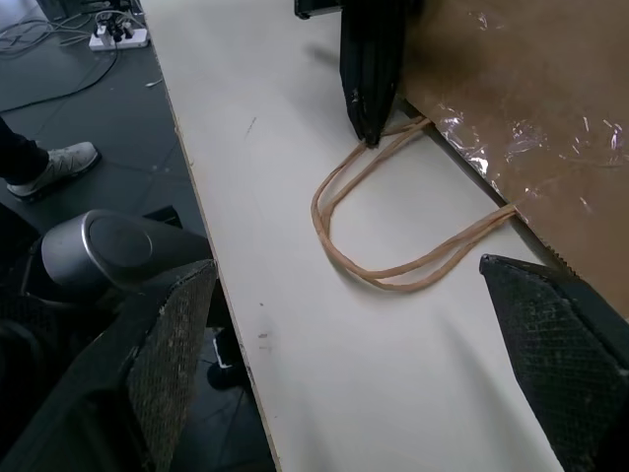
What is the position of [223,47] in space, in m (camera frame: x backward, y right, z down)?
(-0.285, -0.068, -0.140)

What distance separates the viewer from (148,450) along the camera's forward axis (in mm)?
63

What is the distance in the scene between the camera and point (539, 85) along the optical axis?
18.6 centimetres

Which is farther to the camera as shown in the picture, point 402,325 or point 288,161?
point 288,161

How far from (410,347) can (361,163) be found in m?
0.106

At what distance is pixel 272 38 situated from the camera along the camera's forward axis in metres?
0.286

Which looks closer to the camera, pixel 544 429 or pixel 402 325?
pixel 544 429

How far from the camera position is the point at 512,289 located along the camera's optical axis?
8.9 centimetres

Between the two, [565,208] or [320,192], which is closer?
[565,208]

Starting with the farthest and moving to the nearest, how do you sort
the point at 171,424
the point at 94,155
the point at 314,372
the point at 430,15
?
the point at 94,155, the point at 430,15, the point at 314,372, the point at 171,424

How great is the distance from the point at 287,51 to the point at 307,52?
15 mm

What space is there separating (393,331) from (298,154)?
0.116m

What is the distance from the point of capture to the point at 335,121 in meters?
0.240

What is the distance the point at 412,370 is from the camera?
16.7cm

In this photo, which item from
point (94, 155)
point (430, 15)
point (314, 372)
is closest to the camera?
point (314, 372)

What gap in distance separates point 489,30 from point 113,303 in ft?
1.190

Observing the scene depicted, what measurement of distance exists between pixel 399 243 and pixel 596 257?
8.3cm

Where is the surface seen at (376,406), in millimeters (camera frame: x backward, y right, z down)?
(-161, 26, 71)

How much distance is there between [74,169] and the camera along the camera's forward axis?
1.365 m

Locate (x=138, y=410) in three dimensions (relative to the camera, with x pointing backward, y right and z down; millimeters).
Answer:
(-60, -27, 27)

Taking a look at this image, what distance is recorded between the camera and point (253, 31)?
0.958 ft

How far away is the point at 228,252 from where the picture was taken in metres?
0.202

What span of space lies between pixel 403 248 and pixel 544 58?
11.2cm
